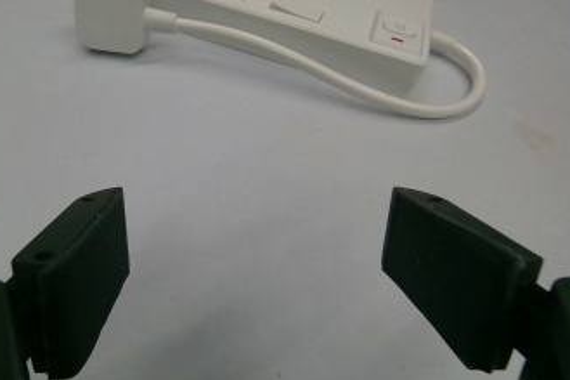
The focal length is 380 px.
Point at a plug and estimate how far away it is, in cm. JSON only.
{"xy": [111, 26], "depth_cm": 20.1}
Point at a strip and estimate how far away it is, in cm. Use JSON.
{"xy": [333, 26], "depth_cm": 20.8}
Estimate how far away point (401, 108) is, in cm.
20.0
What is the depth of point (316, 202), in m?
0.167
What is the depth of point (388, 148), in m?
0.191
